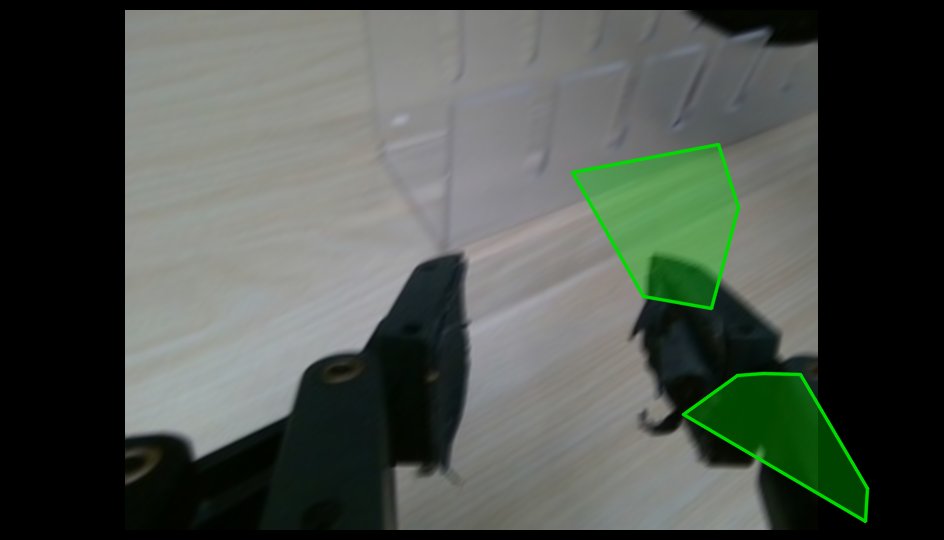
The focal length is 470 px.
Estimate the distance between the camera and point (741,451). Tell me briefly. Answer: Somewhere near 3.0 inches.
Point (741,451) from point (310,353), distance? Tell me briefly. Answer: Somewhere around 5.3 inches.
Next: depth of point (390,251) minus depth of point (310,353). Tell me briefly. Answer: It's 1.0 inches farther away.
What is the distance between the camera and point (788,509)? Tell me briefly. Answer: I'd say 2.4 inches.
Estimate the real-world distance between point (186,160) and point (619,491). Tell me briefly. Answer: 8.5 inches or so.
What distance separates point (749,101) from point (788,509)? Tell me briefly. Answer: Best guess: 8.6 inches.
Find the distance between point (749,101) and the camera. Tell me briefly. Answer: Somewhere near 8.7 inches.
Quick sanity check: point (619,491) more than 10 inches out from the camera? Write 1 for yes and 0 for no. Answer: 0
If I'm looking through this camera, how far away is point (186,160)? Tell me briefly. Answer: Roughly 8.4 inches.
